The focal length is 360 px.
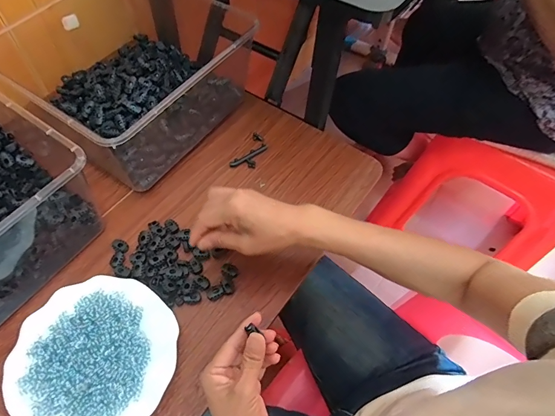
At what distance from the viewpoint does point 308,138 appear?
60.2 centimetres

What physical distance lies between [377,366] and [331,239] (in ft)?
0.829

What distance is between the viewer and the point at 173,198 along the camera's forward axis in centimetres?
53.5

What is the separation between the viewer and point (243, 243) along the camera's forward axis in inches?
15.97

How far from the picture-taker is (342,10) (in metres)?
0.456

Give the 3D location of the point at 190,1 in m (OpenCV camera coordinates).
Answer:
(-0.144, -0.335, 0.597)

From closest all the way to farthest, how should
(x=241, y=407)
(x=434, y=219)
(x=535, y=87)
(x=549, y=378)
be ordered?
(x=549, y=378), (x=241, y=407), (x=535, y=87), (x=434, y=219)

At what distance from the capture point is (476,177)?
752 millimetres

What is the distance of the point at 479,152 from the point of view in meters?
0.721

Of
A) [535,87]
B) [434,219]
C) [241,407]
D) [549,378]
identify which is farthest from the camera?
[434,219]

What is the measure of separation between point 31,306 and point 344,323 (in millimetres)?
448

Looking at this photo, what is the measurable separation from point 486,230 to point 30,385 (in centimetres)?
115.3

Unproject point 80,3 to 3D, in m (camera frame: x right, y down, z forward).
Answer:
(-0.327, -0.336, 0.589)

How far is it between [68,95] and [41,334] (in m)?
0.384

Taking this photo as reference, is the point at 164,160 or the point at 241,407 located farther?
the point at 164,160

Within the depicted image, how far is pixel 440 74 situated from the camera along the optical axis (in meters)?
0.655

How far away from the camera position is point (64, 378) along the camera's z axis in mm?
363

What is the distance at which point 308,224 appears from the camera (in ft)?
1.347

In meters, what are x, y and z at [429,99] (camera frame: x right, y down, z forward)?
(0.269, -0.192, 0.685)

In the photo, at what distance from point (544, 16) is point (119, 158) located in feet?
1.902

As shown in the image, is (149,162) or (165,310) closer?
(165,310)

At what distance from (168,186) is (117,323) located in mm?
222

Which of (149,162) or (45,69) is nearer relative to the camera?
(149,162)
